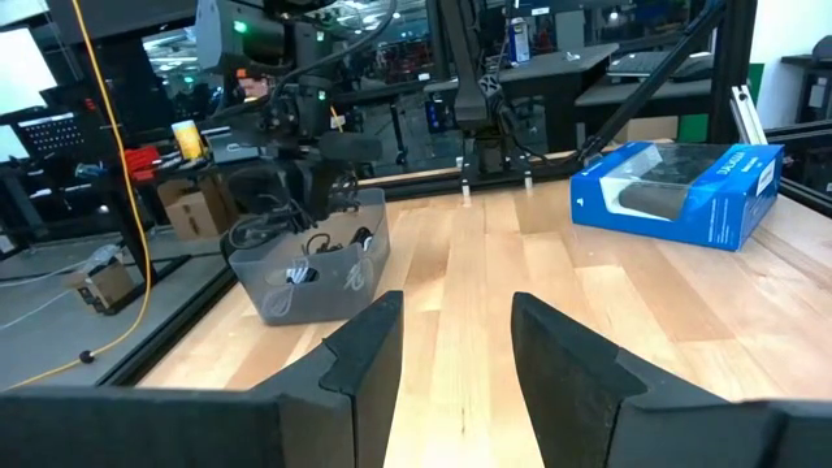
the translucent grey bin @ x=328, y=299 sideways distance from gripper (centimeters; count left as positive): +11
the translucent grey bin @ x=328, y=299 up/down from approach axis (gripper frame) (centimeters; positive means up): -15
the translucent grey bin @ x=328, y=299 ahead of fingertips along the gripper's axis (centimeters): 29
